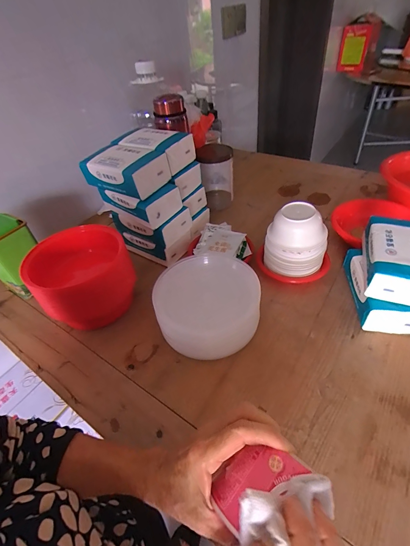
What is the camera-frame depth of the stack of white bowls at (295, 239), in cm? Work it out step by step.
Opposite edges: (296, 201), (296, 278)
Actual size across the line of sight ~ 14.9 cm
Size in the image = 278 - 201 = 77 px
Focal length ~ 280 px
Distance from the camera = focal length * actual size / size in the image = 280 * 14.9 / 77 = 54.2 cm
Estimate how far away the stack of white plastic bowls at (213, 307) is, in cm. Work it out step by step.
Opposite edges: (152, 306), (260, 306)
Actual size across the line of sight ~ 18.6 cm
Size in the image = 260 - 152 = 108 px
Distance from the camera = focal length * actual size / size in the image = 280 * 18.6 / 108 = 48.2 cm
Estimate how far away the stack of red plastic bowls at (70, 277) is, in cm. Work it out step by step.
Opposite edges: (19, 274), (135, 274)
Actual size across the line of sight ~ 22.0 cm
Size in the image = 135 - 19 = 116 px
Distance from the camera = focal length * actual size / size in the image = 280 * 22.0 / 116 = 53.1 cm
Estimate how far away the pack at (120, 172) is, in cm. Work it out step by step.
Opposite edges: (81, 161), (169, 181)
Actual size across the line of sight ~ 17.7 cm
Size in the image = sqrt((169 - 81)**2 + (181 - 161)**2) = 90 px
Distance from the camera = focal length * actual size / size in the image = 280 * 17.7 / 90 = 55.1 cm
